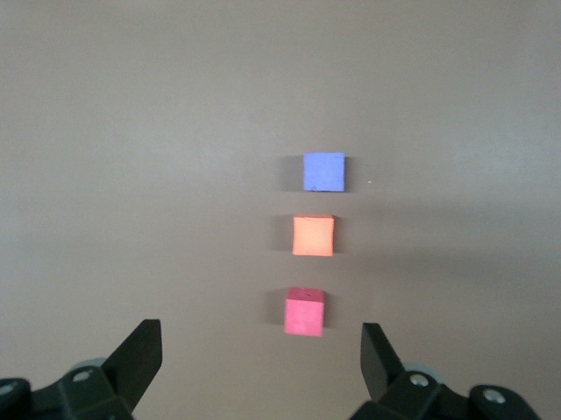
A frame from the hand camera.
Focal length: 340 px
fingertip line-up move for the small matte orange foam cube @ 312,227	Right by 2.2 inches, then up by 0.2 inches
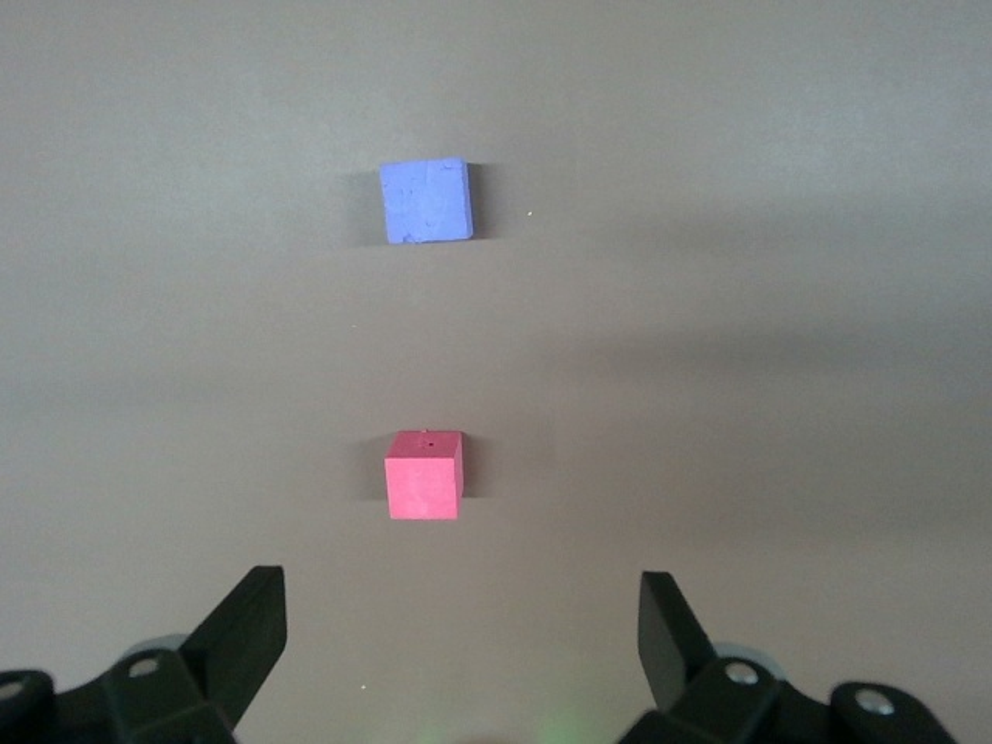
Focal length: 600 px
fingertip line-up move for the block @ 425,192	Left by 1.8 inches, then up by 6.9 inches
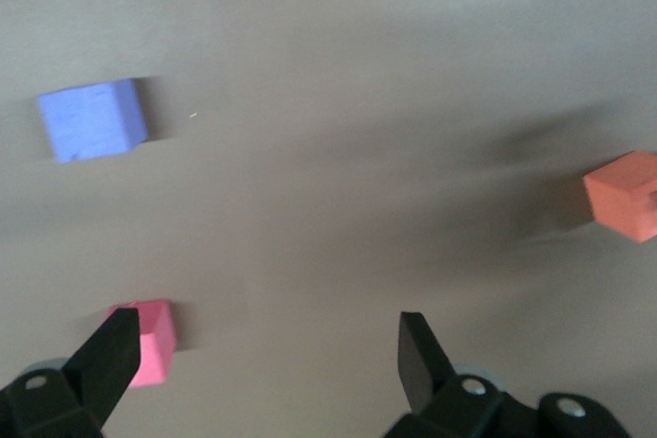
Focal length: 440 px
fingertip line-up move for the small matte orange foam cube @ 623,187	Right by 13.0 inches, then up by 0.9 inches
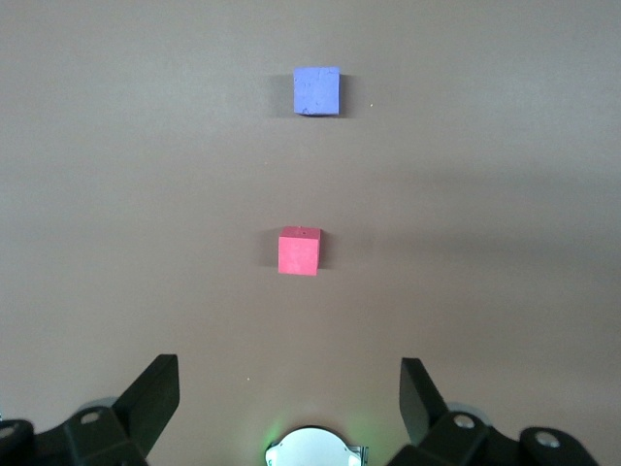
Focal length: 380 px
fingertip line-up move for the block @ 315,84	Right by 0.5 inches, then up by 9.3 inches
